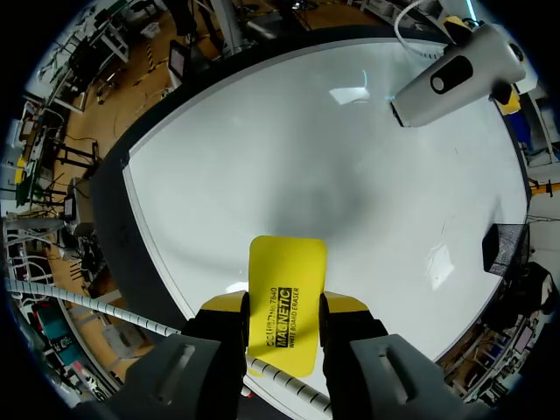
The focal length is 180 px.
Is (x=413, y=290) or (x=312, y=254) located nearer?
(x=312, y=254)

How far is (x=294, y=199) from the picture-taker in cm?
18.3

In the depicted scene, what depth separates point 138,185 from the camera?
189 millimetres

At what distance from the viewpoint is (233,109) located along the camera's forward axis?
18.6cm

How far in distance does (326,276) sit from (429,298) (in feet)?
0.541

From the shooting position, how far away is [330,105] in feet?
0.602

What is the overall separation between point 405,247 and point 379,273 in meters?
0.045

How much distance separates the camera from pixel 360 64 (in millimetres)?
183

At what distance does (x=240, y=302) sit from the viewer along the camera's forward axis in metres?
0.085

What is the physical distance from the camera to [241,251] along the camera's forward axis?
0.603 feet

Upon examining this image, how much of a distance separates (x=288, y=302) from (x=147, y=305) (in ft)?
0.754

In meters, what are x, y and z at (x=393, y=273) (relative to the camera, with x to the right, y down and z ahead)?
(0.126, 0.069, 0.179)

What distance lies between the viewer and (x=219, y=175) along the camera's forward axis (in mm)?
186

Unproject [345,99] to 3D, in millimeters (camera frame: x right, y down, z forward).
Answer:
(73, -139, 183)

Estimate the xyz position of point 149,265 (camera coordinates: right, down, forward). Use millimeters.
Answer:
(-177, 67, 187)

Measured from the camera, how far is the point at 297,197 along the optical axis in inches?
7.20

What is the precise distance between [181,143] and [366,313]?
0.788 feet

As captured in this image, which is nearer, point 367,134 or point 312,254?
point 312,254

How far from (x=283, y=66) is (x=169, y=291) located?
1.072 feet

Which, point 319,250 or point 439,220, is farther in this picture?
point 439,220
